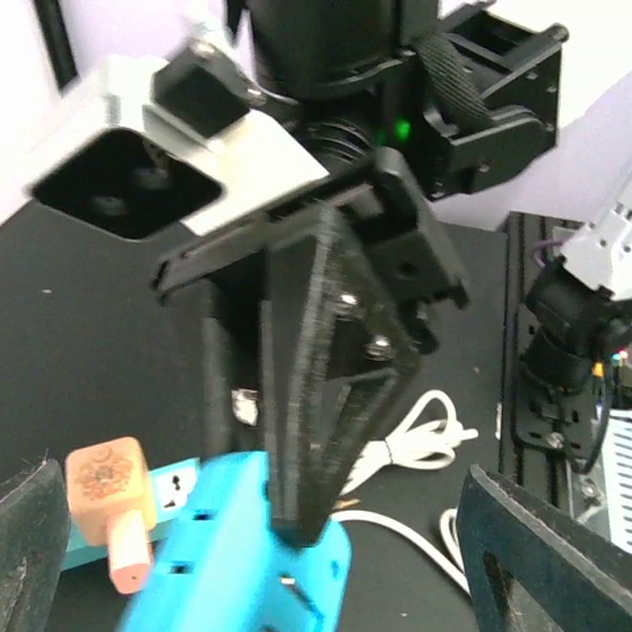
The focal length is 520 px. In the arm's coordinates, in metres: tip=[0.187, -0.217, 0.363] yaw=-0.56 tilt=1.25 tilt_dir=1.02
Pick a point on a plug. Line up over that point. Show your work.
Plug: at (109, 486)
Where the gripper would land: (266, 561)
Error right in the picture ~ -0.121 m
Error up in the picture ~ 0.141 m
Picture right, in the arm's axes = (cos(yaw), sin(yaw)) = (cos(-0.56), sin(-0.56)) = (0.847, -0.531)
Picture up, in the arm's axes = (-sin(yaw), cos(yaw)) = (0.531, 0.847)
Move = error right * picture right + error up * picture up = -0.121 * (0.847, -0.531) + 0.141 * (0.531, 0.847) = (-0.028, 0.184) m
Goal = tip + move = (0.187, -0.217) + (-0.028, 0.184) = (0.159, -0.033) m
Length of the move = sqrt((-0.028)**2 + 0.184**2) = 0.186 m
Lined up before the move (within 0.02 m)? 0.186 >= 0.02, so no
